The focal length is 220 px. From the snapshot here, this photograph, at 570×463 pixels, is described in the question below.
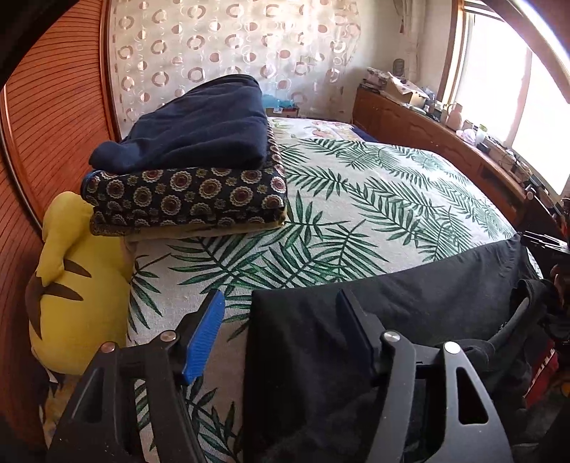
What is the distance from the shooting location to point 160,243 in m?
0.189

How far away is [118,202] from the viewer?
134 mm

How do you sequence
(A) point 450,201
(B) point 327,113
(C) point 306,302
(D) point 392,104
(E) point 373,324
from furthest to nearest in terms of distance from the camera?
1. (B) point 327,113
2. (D) point 392,104
3. (A) point 450,201
4. (C) point 306,302
5. (E) point 373,324

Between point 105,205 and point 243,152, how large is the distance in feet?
0.394

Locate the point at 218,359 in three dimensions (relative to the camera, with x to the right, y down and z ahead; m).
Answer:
(-0.040, 0.080, 0.127)

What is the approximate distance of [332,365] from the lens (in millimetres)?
120

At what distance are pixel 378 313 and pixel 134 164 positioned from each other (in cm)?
22.2

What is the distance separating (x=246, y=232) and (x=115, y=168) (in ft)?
0.433

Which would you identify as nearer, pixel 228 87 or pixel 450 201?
pixel 228 87

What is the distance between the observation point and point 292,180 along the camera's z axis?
26.9 centimetres

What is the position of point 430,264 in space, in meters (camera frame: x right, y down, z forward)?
(0.155, 0.026, 0.186)

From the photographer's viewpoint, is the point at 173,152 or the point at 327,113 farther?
the point at 327,113

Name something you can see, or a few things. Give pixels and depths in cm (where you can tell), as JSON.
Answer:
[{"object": "black garment", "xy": [410, 296], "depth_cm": 16.1}, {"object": "yellow plush toy", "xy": [75, 281]}, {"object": "palm-leaf cover", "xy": [356, 199], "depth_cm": 25.1}]

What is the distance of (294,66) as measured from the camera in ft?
5.096

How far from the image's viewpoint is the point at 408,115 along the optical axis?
1.348 meters

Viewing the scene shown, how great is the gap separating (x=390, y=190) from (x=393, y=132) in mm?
1753

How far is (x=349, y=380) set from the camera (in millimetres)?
113

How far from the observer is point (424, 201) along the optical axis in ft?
0.905
